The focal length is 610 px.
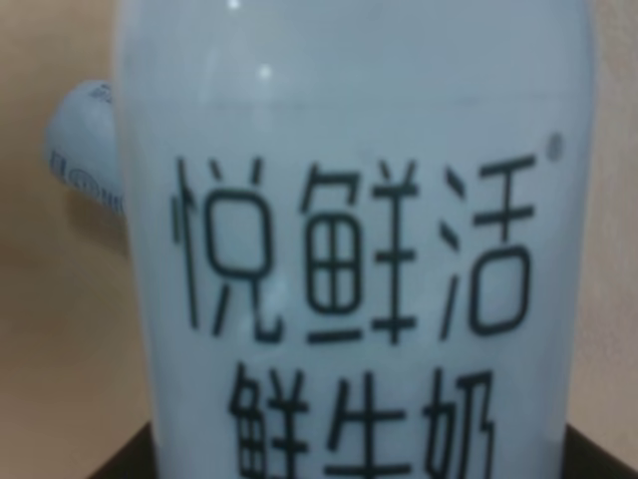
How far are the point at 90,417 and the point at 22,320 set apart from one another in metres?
0.054

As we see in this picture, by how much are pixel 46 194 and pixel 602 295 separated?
28.3 centimetres

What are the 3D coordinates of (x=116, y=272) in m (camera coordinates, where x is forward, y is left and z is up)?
(0.289, 0.097, -0.015)

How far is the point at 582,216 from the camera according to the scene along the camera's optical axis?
1.046 feet

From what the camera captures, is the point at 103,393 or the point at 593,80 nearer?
the point at 103,393

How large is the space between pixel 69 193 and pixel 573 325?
258mm

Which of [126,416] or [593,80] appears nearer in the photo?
[126,416]

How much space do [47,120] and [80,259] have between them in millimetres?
72

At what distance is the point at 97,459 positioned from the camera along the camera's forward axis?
0.892 ft

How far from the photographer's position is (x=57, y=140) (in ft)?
0.819

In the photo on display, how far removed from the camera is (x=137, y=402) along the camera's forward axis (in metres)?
0.279

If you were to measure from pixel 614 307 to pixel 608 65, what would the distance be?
13.8cm

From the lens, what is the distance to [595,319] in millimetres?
315

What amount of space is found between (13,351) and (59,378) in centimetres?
2.4

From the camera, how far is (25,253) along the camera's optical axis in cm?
28.6

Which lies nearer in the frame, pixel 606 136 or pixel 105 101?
pixel 105 101

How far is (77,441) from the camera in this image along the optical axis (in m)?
0.272

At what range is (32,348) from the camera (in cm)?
27.8

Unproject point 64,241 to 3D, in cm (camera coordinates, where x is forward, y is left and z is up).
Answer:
(28.9, 12.1, -0.1)

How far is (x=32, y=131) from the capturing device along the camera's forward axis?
11.72 inches

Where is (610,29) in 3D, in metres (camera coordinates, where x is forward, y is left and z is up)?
(0.353, -0.167, 0.122)
